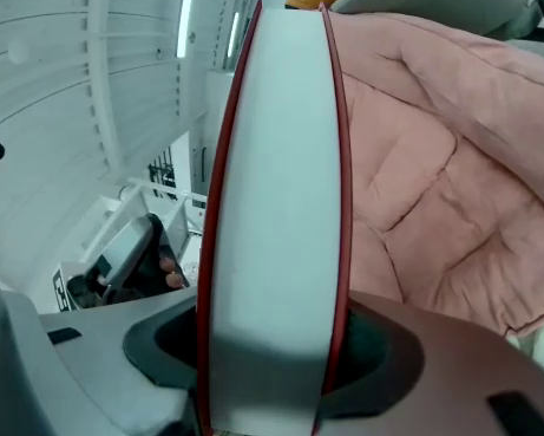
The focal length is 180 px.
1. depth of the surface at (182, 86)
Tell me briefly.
2.796 meters.
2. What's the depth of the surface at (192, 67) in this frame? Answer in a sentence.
That's 2.761 meters.
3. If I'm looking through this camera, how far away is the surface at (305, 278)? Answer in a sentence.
The camera is 0.079 meters from the surface at (305, 278).
